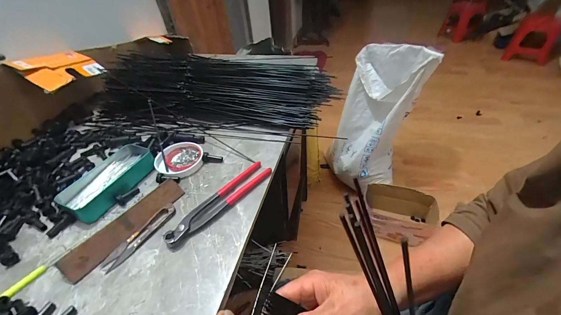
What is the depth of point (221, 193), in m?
0.398
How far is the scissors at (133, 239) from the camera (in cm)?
37.3
